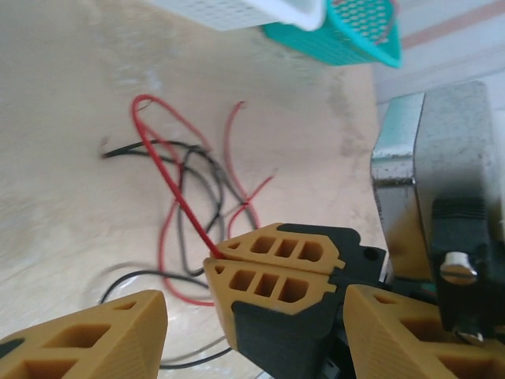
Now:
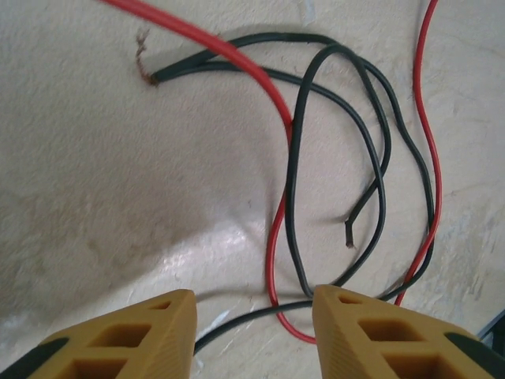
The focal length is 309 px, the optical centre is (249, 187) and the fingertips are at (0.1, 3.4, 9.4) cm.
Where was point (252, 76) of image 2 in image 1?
[153, 159]
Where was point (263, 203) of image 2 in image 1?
[157, 217]
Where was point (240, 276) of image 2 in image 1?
[143, 256]
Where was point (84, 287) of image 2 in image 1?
[64, 247]
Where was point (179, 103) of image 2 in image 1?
[116, 167]
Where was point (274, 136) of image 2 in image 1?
[162, 185]
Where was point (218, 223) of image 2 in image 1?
[133, 224]
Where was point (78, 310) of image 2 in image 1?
[60, 259]
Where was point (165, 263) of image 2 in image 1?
[104, 242]
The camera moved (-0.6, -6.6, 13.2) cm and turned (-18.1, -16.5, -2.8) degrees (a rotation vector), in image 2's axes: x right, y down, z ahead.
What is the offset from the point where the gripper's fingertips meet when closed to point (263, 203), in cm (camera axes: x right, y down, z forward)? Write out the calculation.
Same point in image 1: (157, 217)
Lens distortion: small
Without the rotation = (157, 217) rotated by (18.1, 16.5, 2.8) degrees = (249, 116)
Parallax in y = 116 - 203 = -87 px
Pixels from centre = 116 - 187 = -71 px
Depth = (focal length * move down - pixels from centre * move ahead) / parallax = (309 * (-6.6) - (-71) * 13.2) / (-87) = (-2039.4 - (-937.2)) / (-87) = -1102.2 / (-87) = 12.7 cm
Right of the camera = (x - centre x) * depth / focal length = (263 - 249) * 12.7 / 309 = 0.6 cm
Down from the camera = (y - centre y) * depth / focal length = (203 - 187) * 12.7 / 309 = 0.7 cm
Offset = (right, down, depth) - fingertips = (0.6, 0.7, 12.7) - (0.1, 3.4, 9.4) = (0.5, -2.7, 3.3) cm
Would the fingertips close on that exact spot? no
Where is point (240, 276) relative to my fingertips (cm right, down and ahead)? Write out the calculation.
Same point in image 1: (143, 256)
Lens distortion: small
Without the rotation = (143, 256) rotated by (18.1, 16.5, 2.8) degrees = (237, 153)
Parallax in y = 153 - 276 = -123 px
Pixels from centre = 153 - 187 = -34 px
Depth = (focal length * move down - pixels from centre * move ahead) / parallax = (309 * (-6.6) - (-34) * 13.2) / (-123) = (-2039.4 - (-448.8)) / (-123) = -1590.6 / (-123) = 12.9 cm
Right of the camera = (x - centre x) * depth / focal length = (240 - 249) * 12.9 / 309 = -0.4 cm
Down from the camera = (y - centre y) * depth / focal length = (276 - 187) * 12.9 / 309 = 3.7 cm
Offset = (right, down, depth) - fingertips = (-0.4, 3.7, 12.9) - (0.1, 3.4, 9.4) = (-0.5, 0.3, 3.5) cm
Would the fingertips close on that exact spot? no
